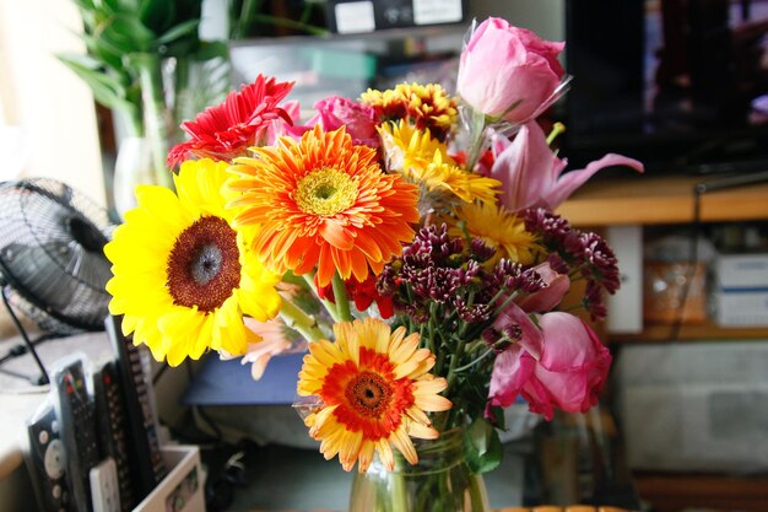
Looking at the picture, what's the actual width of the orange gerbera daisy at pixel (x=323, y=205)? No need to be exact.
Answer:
Around 0.11m
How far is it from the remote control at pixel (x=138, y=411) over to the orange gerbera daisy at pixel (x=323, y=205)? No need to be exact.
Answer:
Around 0.38m
